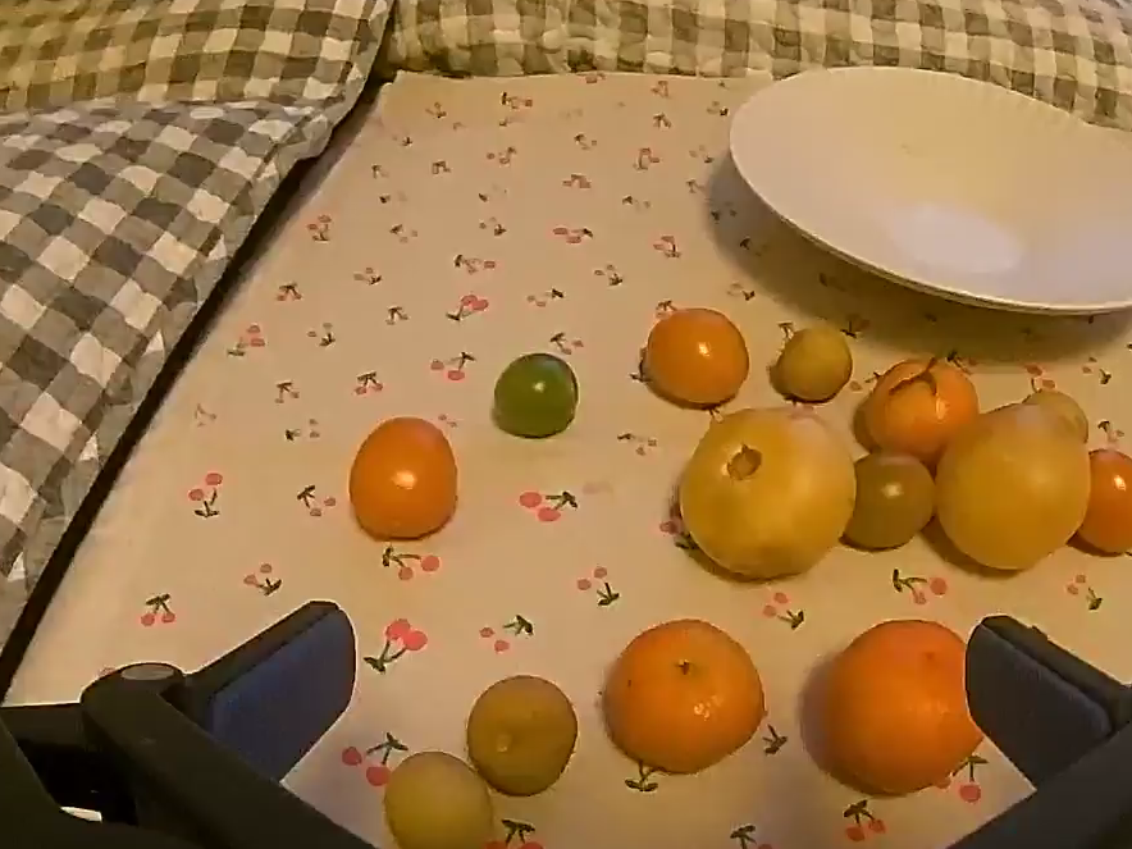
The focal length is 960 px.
Q1. Given the white fluted paper plate at (962, 190), is the tangerine at (685, 698) left or right of it in the image?
A1. Left

Q2. With the gripper fingers opening to 22 mm, is the tangerine at (685, 698) narrow enough to fit between them? (yes/no)
A2. No

Q3. Relative to the camera, is the tangerine at (685, 698) closer or farther than the white fluted paper plate at (962, 190)?
A3. Closer

Q4. With respect to the picture, does the white fluted paper plate at (962, 190) head down or up to reach the tangerine at (685, 698)?
A4. Down

